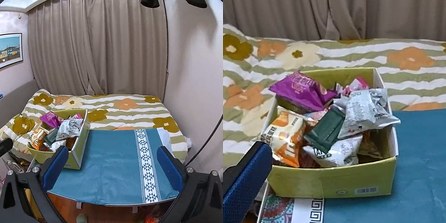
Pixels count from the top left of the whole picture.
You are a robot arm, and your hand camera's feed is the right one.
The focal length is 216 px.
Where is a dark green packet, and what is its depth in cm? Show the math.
Position in the image: (327, 130)
Opposite edges: (318, 121), (337, 138)
Apparent size = sqrt((337 - 318)**2 + (138 - 121)**2) = 25 px
Physical size ~ 5.2 cm
Depth = focal length * physical size / apparent size = 216 * 5.2 / 25 = 44.9 cm
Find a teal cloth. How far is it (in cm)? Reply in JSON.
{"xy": [420, 184], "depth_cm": 43.1}
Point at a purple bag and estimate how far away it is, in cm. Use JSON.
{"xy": [301, 91], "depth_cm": 48.7}
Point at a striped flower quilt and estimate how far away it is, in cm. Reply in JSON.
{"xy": [399, 65], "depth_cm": 130.3}
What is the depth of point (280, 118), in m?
0.392
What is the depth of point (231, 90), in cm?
99.3
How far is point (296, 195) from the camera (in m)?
0.400
